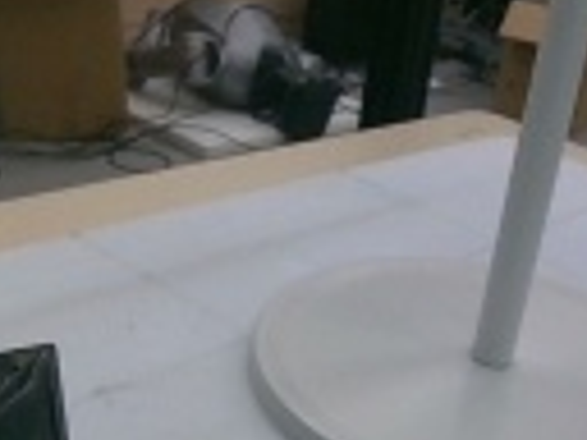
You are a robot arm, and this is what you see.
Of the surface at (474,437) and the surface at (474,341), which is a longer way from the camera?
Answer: the surface at (474,341)
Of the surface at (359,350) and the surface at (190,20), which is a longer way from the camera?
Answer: the surface at (190,20)
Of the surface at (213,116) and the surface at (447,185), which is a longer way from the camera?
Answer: the surface at (213,116)
